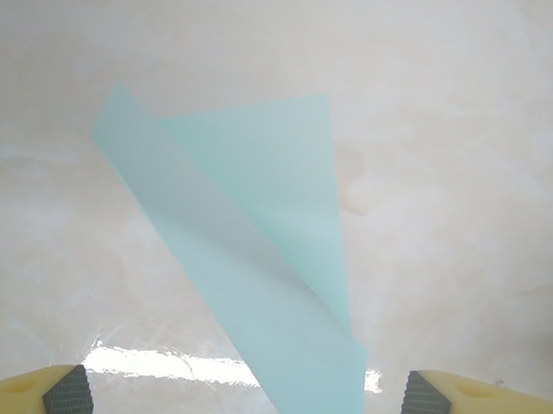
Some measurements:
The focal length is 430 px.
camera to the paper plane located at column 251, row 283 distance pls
166 mm
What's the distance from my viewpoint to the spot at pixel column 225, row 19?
151 mm
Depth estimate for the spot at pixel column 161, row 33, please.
147 mm
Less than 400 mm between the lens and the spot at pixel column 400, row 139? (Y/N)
Y
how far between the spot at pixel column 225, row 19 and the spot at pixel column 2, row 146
89 mm
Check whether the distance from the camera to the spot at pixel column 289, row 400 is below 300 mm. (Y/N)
Y
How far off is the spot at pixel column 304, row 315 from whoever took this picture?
172 mm
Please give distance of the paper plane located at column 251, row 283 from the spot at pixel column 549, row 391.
150 mm
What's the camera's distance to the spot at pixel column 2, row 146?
142 mm
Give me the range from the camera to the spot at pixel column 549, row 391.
201 mm
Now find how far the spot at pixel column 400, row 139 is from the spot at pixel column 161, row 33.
95 mm
